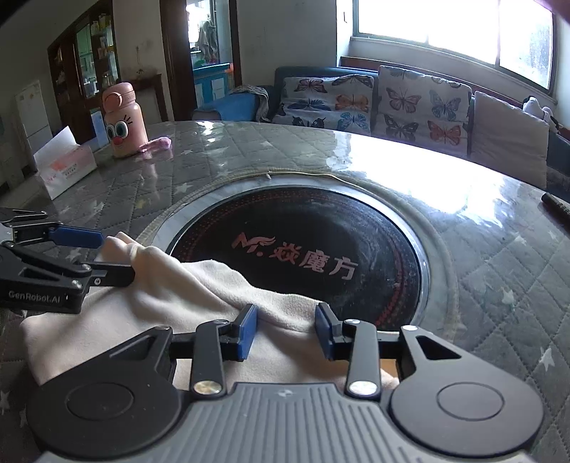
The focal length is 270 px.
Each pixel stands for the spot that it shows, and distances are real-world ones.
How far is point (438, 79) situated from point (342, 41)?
854 mm

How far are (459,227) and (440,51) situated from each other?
8.147 ft

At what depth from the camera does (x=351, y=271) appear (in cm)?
21.9

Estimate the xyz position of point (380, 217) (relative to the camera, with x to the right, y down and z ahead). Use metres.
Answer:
(0.103, -0.032, 0.274)

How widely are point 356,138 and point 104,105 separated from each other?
498 mm

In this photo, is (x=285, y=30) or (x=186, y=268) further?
(x=285, y=30)

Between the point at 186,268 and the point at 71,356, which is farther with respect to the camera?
the point at 186,268

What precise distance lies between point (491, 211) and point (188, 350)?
0.38 metres

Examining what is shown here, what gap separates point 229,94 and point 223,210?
1.57 m

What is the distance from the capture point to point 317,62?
1.58 meters

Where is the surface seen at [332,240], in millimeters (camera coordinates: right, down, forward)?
(45, -6, 249)

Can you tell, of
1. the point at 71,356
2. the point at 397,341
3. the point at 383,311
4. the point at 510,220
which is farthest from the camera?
the point at 510,220

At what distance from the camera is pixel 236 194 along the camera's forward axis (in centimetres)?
31.6

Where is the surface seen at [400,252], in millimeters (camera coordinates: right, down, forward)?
(109, 5, 233)

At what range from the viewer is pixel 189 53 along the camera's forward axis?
207.2cm

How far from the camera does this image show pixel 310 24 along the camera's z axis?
1.40m

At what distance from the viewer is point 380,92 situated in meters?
1.38

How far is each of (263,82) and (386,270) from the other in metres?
2.09

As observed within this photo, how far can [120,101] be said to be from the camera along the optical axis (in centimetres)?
37.4

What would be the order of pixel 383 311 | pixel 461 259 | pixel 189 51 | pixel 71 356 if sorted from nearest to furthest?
pixel 71 356, pixel 383 311, pixel 461 259, pixel 189 51

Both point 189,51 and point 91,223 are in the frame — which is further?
point 189,51

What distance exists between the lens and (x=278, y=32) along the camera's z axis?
1.50 metres

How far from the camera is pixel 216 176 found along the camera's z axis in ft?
1.14
